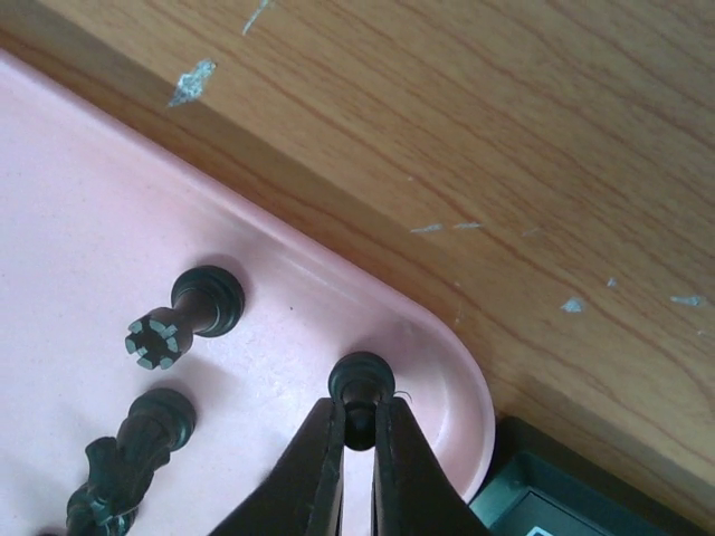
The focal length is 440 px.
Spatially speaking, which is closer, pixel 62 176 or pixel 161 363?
pixel 161 363

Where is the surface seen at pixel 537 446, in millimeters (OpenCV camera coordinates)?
(42, 41, 101)

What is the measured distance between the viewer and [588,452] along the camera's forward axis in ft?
0.36

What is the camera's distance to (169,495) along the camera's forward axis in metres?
0.13

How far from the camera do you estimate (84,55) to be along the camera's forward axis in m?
0.10

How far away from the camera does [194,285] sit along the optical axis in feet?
0.34

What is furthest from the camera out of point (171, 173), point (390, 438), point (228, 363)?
point (228, 363)

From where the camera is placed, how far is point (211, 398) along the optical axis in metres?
0.12

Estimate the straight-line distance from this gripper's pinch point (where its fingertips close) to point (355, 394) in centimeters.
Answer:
0.6

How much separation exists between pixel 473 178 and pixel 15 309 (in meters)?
0.12

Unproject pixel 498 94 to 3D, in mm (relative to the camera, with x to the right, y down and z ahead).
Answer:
(29, -36, 90)

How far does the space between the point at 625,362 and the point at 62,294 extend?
5.60 inches

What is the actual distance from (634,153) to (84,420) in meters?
0.16

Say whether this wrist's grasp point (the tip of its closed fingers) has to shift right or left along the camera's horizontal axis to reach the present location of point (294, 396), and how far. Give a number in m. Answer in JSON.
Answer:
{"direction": "left", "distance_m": 0.018}

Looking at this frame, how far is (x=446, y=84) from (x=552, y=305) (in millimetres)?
55

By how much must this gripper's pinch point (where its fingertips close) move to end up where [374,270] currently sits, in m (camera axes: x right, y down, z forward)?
(0.003, -0.033, 0.008)

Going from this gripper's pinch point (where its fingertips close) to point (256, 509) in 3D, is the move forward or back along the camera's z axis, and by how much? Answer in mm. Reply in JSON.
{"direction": "back", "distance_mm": 42}

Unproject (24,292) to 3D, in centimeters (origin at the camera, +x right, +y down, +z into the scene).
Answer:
(-8.9, 0.7, 11.6)

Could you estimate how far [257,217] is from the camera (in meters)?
0.09

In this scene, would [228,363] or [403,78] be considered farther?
[228,363]

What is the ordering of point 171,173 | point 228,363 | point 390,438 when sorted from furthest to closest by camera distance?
point 228,363 → point 171,173 → point 390,438

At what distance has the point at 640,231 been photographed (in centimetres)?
9.4

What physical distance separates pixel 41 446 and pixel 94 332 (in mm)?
45

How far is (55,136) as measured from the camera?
103mm

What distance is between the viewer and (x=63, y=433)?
0.416 feet
